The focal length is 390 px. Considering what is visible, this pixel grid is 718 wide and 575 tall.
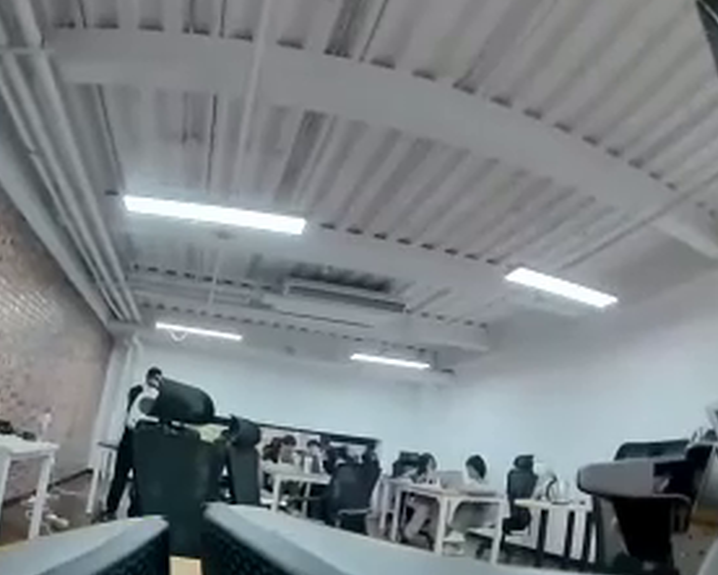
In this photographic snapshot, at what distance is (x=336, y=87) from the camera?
1.859 m

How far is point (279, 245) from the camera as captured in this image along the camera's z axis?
10.334ft

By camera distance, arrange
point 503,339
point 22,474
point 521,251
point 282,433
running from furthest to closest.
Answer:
point 503,339 > point 282,433 > point 521,251 > point 22,474

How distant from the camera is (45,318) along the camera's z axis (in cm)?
240.0

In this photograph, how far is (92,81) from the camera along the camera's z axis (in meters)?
1.486

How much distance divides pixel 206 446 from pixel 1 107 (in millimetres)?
2128

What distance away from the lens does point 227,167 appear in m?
2.566

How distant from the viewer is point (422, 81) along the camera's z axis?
2.037 metres

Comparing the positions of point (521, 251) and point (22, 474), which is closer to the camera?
point (22, 474)

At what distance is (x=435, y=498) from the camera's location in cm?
380.3

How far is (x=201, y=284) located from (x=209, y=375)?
3.369 feet

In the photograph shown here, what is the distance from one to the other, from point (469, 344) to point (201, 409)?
3875 millimetres

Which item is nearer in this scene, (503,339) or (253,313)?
(253,313)

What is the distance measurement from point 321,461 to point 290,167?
2.889 metres

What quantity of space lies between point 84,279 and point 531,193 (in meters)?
3.765

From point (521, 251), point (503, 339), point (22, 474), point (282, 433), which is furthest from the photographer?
point (503, 339)

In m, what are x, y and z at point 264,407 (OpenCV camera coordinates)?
(-0.981, 1.322, 4.156)

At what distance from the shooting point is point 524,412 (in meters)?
4.211

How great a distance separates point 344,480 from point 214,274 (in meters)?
2.220

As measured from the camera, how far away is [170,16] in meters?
1.529

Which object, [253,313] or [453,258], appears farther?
[253,313]

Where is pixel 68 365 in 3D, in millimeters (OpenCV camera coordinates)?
(-2704, 738, 2985)

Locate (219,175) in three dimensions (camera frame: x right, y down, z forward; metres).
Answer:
(-0.922, -0.811, 2.625)
